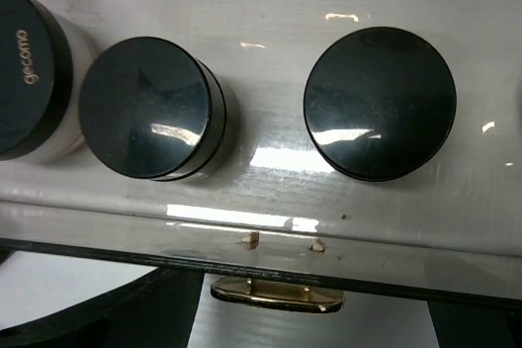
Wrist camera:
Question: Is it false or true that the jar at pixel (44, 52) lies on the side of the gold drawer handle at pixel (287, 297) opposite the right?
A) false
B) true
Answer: B) true

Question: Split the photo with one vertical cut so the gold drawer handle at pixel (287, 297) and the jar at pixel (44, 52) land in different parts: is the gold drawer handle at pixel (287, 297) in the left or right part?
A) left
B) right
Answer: B) right

